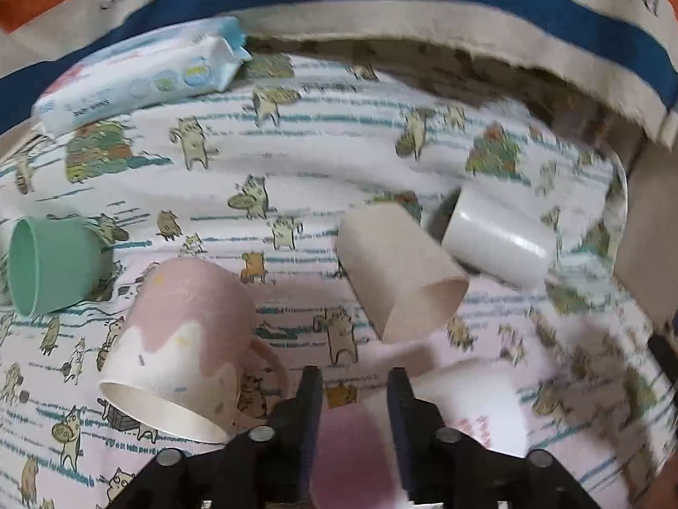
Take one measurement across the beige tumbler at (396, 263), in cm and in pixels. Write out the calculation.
Physical size ≈ 12.2 cm
Edges: (362, 207), (437, 330)
Apparent size = √((437 - 362)² + (330 - 207)²) = 144 px
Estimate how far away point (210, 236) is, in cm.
28.9
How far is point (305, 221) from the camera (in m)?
0.308
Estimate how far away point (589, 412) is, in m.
0.209
